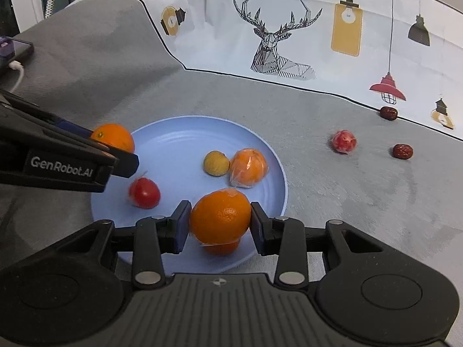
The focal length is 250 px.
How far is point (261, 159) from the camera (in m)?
0.246
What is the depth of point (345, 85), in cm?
40.0
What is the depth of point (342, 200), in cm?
24.1
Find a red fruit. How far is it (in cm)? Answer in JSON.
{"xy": [144, 192], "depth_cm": 22.5}
